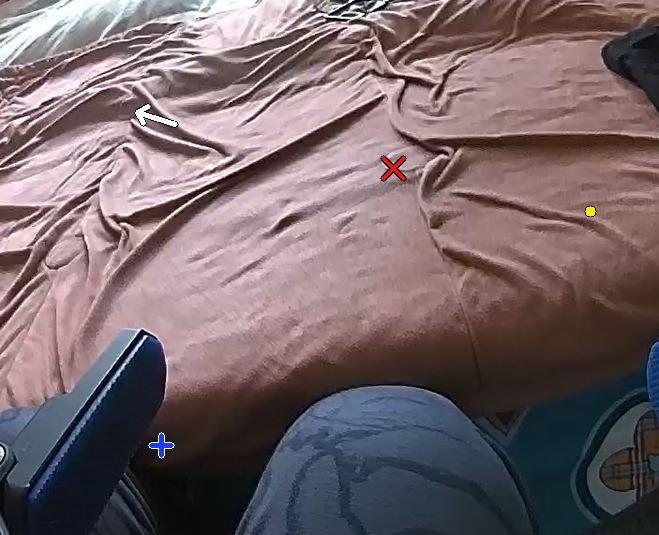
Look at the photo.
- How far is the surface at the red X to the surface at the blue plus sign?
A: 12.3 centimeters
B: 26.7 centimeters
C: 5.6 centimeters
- B
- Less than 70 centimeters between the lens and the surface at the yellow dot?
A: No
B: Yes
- B
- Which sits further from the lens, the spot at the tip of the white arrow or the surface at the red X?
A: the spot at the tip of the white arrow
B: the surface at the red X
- A
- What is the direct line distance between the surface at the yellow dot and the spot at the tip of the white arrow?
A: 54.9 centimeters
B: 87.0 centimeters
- A
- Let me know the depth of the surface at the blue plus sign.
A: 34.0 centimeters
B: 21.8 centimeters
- A
